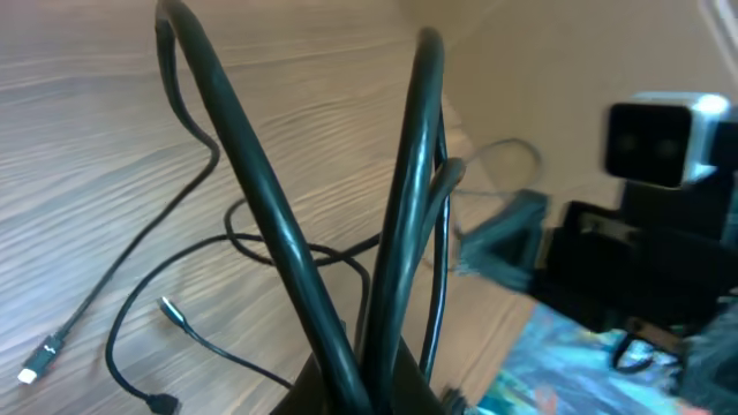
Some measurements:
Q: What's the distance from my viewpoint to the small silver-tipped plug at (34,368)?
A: Roughly 31.1 centimetres.
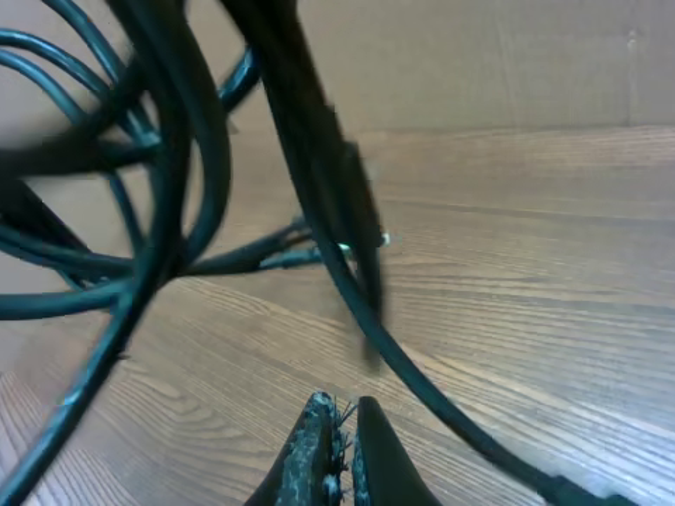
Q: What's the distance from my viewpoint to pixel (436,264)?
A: Roughly 56.1 centimetres.
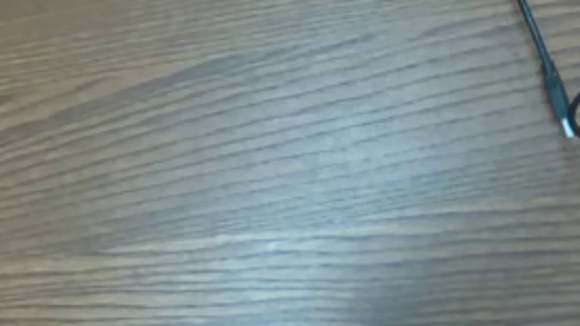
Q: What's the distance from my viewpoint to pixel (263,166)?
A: Roughly 45.7 centimetres.
